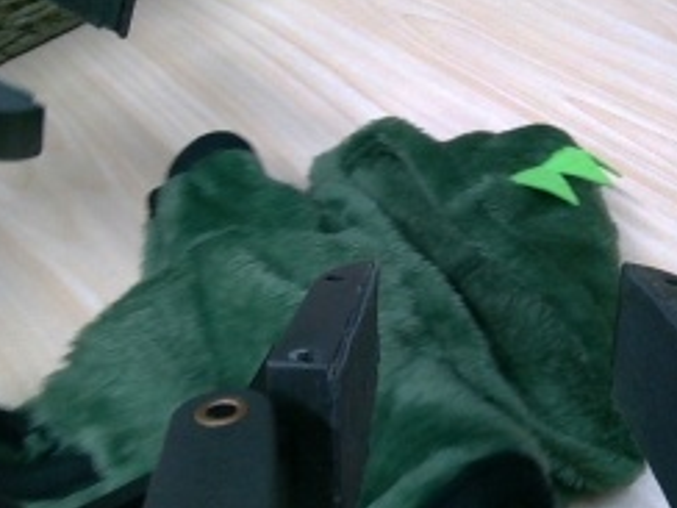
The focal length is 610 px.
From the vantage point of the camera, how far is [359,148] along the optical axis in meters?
0.232

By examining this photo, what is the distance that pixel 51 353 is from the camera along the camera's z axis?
229mm

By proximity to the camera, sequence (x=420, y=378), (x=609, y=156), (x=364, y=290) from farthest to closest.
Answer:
(x=609, y=156) > (x=420, y=378) > (x=364, y=290)

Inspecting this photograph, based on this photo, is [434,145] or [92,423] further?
[434,145]

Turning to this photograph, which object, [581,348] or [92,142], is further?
[92,142]

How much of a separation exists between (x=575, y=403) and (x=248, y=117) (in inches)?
7.44

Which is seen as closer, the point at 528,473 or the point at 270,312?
the point at 528,473

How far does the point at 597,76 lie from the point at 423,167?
0.382 ft

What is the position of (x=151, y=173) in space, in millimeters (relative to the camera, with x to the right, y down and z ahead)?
(-77, -34, 271)

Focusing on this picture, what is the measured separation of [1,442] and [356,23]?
0.765ft

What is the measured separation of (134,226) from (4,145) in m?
0.101

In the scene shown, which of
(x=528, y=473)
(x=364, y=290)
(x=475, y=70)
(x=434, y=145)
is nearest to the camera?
(x=364, y=290)

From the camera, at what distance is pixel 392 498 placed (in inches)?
5.00

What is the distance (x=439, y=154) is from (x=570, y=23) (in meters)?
0.138

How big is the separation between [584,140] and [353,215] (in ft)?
0.352

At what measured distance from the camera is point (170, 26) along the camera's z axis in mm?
332

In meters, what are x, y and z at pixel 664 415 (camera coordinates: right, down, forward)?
(0.044, 0.022, 0.076)

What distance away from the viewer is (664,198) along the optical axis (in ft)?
0.693

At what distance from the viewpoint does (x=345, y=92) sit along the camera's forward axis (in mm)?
277

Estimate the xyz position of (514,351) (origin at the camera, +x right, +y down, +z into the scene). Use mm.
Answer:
(51, 28, 170)

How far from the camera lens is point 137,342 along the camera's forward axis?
0.539 feet

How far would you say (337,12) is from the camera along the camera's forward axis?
12.36 inches

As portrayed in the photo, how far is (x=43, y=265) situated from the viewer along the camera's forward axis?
0.254m
